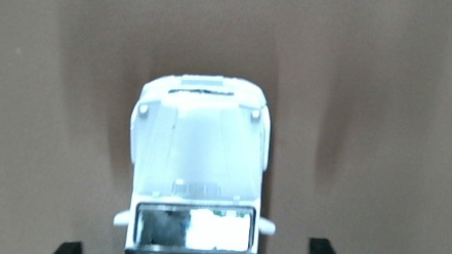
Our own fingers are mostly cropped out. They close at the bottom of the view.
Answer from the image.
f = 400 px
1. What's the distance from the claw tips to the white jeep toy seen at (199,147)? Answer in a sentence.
The white jeep toy seen at (199,147) lies roughly 53 mm from the fingertips.
